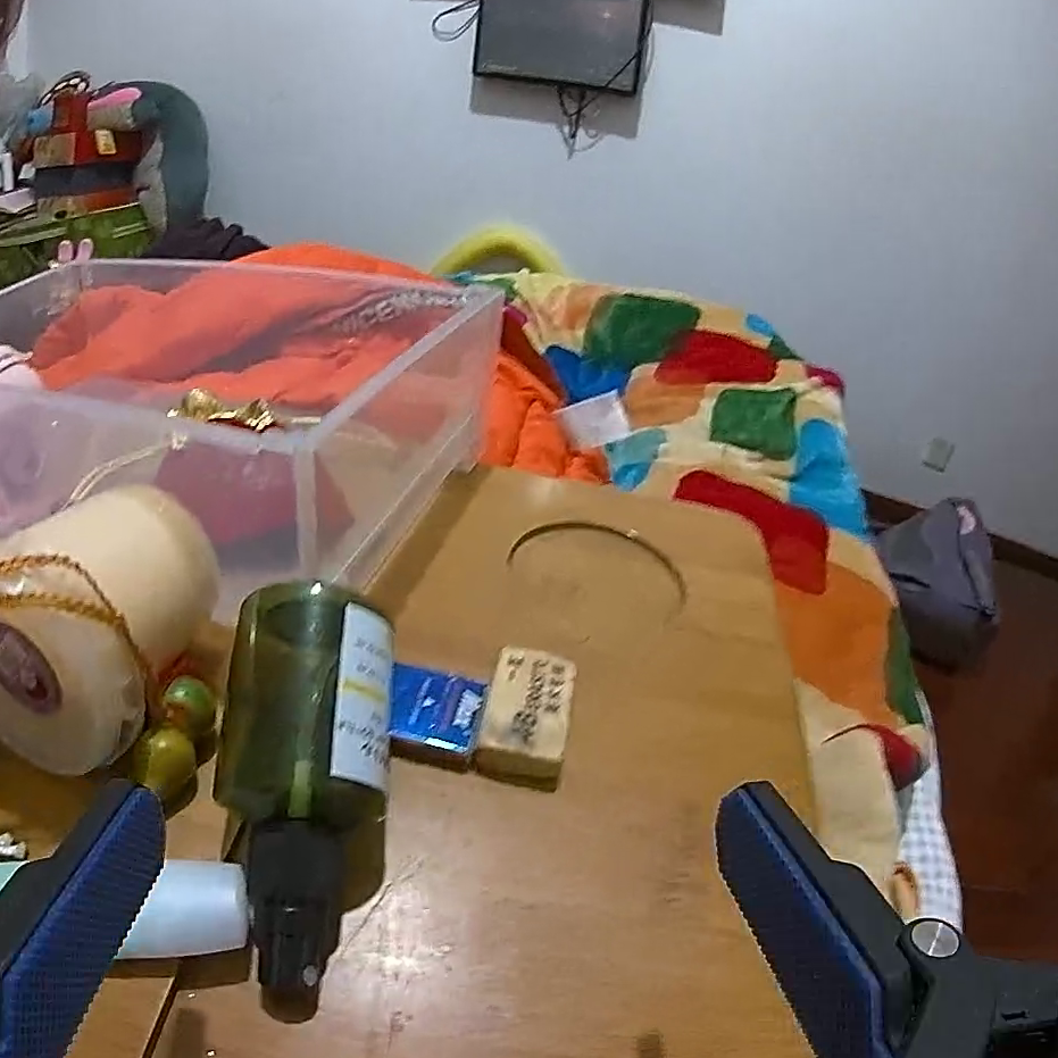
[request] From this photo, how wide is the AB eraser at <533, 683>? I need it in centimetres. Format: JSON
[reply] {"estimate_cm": 2.4}
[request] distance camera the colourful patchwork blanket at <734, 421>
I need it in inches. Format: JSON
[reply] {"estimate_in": 26.7}
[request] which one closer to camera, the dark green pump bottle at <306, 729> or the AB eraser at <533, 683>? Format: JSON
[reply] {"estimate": "dark green pump bottle"}
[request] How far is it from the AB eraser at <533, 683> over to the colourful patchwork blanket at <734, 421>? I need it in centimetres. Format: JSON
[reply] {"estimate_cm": 59.7}
